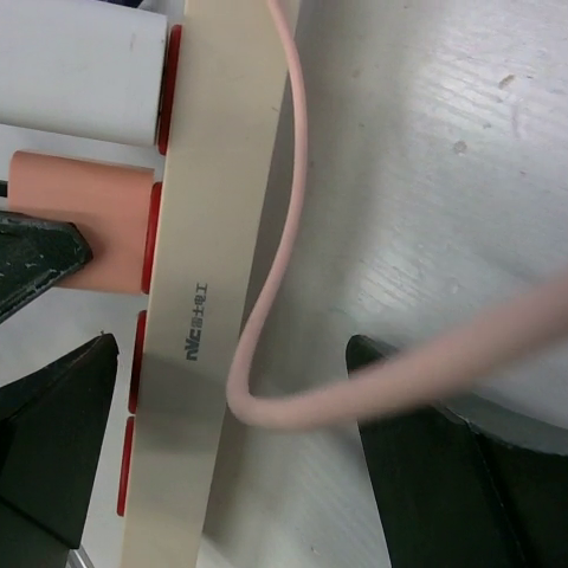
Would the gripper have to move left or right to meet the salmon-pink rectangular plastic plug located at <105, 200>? left
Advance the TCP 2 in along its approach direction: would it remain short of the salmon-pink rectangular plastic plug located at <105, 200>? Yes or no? No
